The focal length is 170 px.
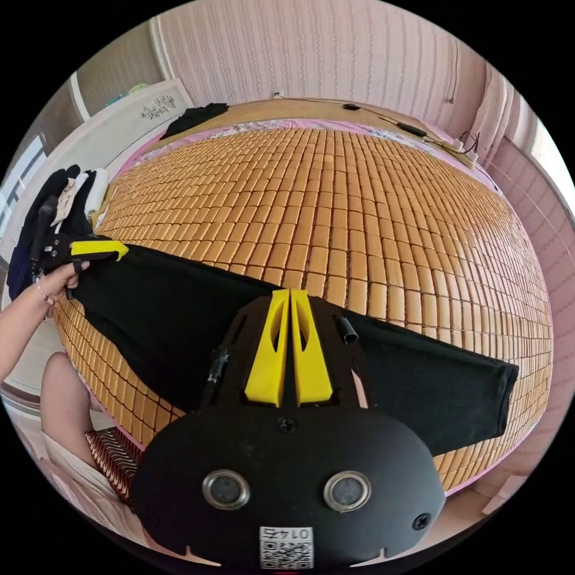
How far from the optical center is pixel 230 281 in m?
0.210

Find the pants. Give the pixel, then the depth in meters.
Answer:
(179, 310), 0.200 meters

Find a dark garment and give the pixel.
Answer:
(193, 117)

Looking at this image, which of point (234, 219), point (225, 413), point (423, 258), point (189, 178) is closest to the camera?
point (225, 413)

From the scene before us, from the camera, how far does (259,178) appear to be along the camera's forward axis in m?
0.314

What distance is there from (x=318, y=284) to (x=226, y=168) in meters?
0.380

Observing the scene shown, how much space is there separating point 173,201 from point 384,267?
448mm

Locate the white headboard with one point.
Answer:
(137,117)

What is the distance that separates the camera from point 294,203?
26.7cm

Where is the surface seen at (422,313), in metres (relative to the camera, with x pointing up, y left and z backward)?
(-0.032, -0.167, -0.171)

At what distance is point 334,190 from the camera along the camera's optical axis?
10.80 inches

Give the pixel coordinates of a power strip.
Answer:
(460, 156)

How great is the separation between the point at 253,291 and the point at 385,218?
23.6 cm

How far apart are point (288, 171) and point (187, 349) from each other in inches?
14.50

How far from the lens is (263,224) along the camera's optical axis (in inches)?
10.09

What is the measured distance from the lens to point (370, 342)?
0.544 ft

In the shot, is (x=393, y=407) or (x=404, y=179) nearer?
(x=393, y=407)

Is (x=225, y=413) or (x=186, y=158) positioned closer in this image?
(x=225, y=413)

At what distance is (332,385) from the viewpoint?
0.196 ft

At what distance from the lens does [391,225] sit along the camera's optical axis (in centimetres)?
23.3

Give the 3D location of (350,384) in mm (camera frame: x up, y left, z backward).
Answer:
(-39, -25, -59)
